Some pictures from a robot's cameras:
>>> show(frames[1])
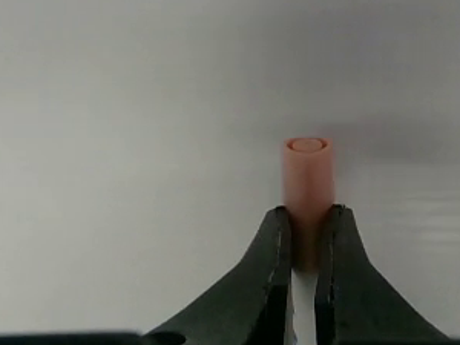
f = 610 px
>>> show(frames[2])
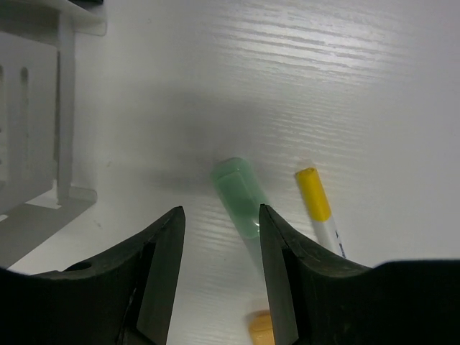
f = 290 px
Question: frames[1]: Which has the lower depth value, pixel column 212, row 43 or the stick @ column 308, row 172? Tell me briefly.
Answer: The stick @ column 308, row 172, I think.

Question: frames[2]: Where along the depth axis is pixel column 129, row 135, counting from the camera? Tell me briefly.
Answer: 16.8 cm.

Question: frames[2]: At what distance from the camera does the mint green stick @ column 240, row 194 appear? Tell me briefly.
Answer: 16.2 cm from the camera.

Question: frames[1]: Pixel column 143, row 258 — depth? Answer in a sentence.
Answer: Pixel column 143, row 258 sits about 20.7 cm away.

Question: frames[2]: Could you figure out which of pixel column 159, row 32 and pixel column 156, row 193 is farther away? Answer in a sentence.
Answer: The farther one is pixel column 156, row 193.

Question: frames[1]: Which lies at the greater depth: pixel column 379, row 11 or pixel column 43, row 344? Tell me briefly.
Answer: Probably pixel column 379, row 11.

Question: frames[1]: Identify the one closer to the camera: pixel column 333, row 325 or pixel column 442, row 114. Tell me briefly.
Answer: Pixel column 333, row 325, it seems.

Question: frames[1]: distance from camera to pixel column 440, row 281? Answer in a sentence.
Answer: Its depth is about 17.6 cm.

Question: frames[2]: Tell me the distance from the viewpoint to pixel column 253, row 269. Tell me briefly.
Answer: 19.1 cm or so.

